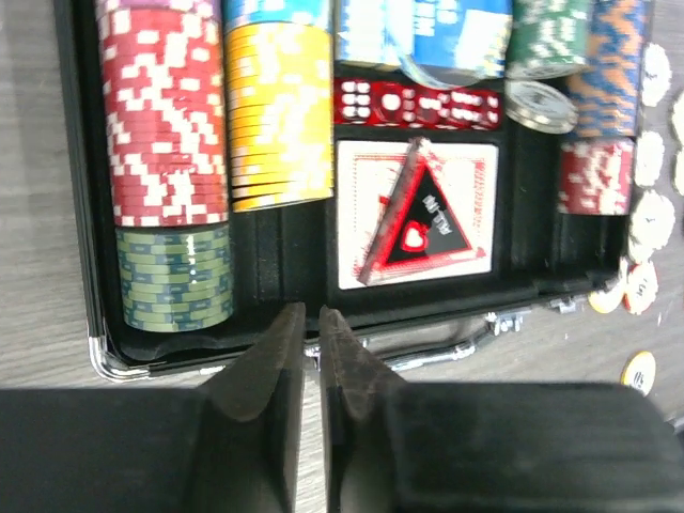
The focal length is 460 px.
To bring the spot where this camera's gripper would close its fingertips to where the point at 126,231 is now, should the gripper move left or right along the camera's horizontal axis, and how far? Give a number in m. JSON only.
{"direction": "left", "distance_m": 0.061}

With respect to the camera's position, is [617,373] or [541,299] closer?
[541,299]

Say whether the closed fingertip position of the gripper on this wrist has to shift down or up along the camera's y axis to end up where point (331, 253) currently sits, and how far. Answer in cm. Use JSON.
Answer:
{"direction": "up", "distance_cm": 2.0}

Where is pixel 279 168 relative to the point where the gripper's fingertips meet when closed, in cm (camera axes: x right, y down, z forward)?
(-1.1, -5.1, 1.7)

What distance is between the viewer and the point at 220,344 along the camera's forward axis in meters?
0.169

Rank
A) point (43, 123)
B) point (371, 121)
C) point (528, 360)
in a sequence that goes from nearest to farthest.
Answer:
point (43, 123) → point (371, 121) → point (528, 360)

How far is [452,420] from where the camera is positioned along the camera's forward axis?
3.5 cm

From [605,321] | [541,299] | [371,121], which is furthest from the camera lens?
[605,321]

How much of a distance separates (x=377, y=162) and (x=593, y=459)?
0.607ft

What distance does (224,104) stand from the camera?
0.174 metres

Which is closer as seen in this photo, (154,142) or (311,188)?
(154,142)

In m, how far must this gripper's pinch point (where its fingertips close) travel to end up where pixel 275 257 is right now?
0.067

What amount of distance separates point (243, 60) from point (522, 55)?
0.475ft

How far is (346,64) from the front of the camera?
197mm

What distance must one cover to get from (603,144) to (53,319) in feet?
0.914

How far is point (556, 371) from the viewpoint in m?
0.331

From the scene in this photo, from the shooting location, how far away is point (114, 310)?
160mm

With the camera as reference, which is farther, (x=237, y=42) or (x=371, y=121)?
(x=371, y=121)

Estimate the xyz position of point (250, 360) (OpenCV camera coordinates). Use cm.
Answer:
(-1.9, 2.1, 9.3)

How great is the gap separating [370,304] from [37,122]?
0.501 feet

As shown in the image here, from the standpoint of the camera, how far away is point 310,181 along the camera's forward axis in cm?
17.2

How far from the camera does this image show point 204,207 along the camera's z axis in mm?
155

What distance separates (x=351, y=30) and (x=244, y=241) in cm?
9.8

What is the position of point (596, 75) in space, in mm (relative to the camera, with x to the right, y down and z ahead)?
(133, -95, 246)

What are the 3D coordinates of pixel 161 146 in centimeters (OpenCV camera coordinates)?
(-5.8, -3.5, 14.5)

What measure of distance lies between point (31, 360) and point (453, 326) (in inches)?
8.52

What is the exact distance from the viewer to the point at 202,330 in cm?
17.1
